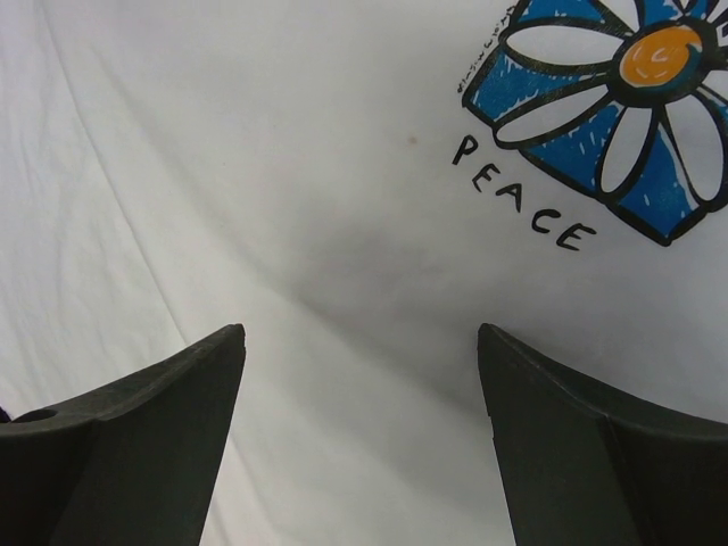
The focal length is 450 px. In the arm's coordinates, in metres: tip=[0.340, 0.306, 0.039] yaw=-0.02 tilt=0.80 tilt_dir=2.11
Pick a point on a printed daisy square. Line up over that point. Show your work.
Printed daisy square: pixel (605, 90)
Where the gripper would land: (389, 317)
Gap right in the image: about 0.066 m
Gap up in the image: about 0.074 m
Image right, in the arm's axes = (cos(yaw), sin(yaw)) = (cos(-0.02), sin(-0.02)) = (1.000, -0.020)
Image up, in the arm's axes = (-sin(yaw), cos(yaw)) = (0.020, 1.000)
Move = gap right * image right + gap up * image up = 0.066 * (1.000, -0.020) + 0.074 * (0.020, 1.000) = (0.067, 0.073) m
Goal = tip + move = (0.340, 0.306) + (0.067, 0.073) = (0.407, 0.379) m
Length of the move = sqrt(0.067^2 + 0.073^2) = 0.099 m
Lined up before the move (within 0.02 m)? 0.099 >= 0.02, so no
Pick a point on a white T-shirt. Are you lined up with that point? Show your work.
White T-shirt: pixel (274, 165)
Where the gripper would land: (389, 317)
Gap right in the image: about -0.050 m
Gap up in the image: about 0.056 m
Image right, in the arm's axes = (cos(yaw), sin(yaw)) = (cos(-0.02), sin(-0.02)) = (1.000, -0.020)
Image up, in the arm's axes = (-sin(yaw), cos(yaw)) = (0.020, 1.000)
Move = gap right * image right + gap up * image up = -0.050 * (1.000, -0.020) + 0.056 * (0.020, 1.000) = (-0.049, 0.057) m
Goal = tip + move = (0.340, 0.306) + (-0.049, 0.057) = (0.291, 0.363) m
Length of the move = sqrt((-0.049)^2 + 0.057^2) = 0.075 m
Lined up (within 0.02 m)? 0.075 >= 0.02, so no
